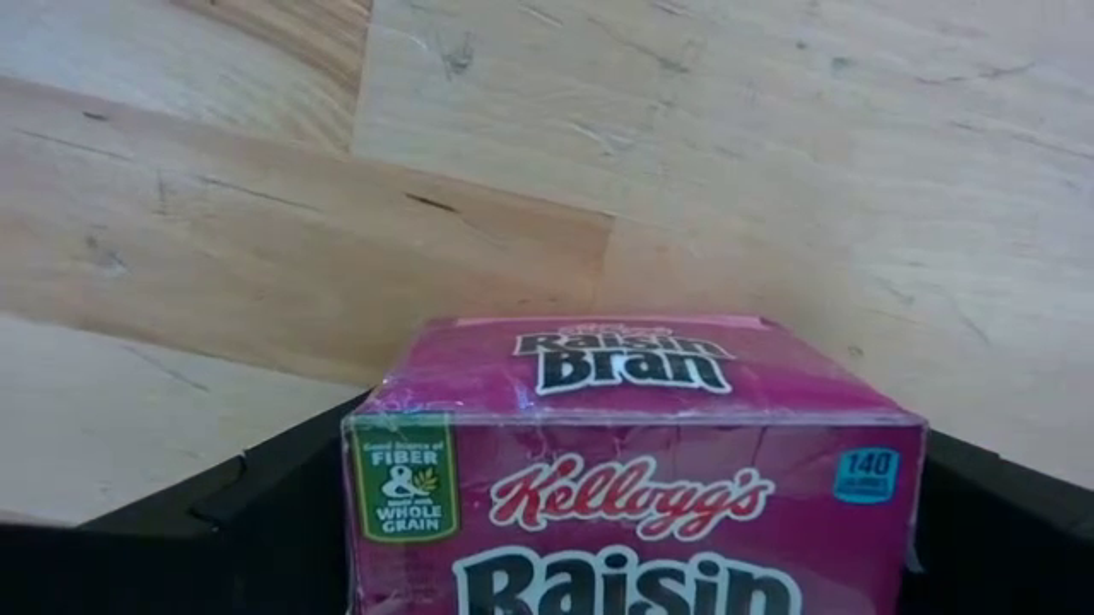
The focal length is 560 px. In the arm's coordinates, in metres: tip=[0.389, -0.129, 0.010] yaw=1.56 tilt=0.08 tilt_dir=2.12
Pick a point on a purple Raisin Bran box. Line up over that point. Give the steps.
Purple Raisin Bran box: pixel (633, 470)
Going straight down, the gripper lands at: (603, 409)
Offset right in the image ≈ -0.003 m
Offset up in the image ≈ 0.012 m (measured parallel to the ground, though from here the point appears below the landing spot)
Image right, in the arm's axes = (cos(yaw), sin(yaw)) = (cos(1.56), sin(1.56)) = (0.011, 1.000)
Image up, in the arm's axes = (-sin(yaw), cos(yaw)) = (-1.000, 0.011)
Move = offset right · image right + offset up · image up = -0.003 · (0.011, 1.000) + 0.012 · (-1.000, 0.011) = (-0.012, -0.003) m
Goal = tip + move = (0.389, -0.129) + (-0.012, -0.003) = (0.377, -0.132) m
Distance to move = √((-0.012)² + (-0.003)²) = 0.012 m
Lined up already (within 0.02 m)? 0.012 < 0.02, so yes
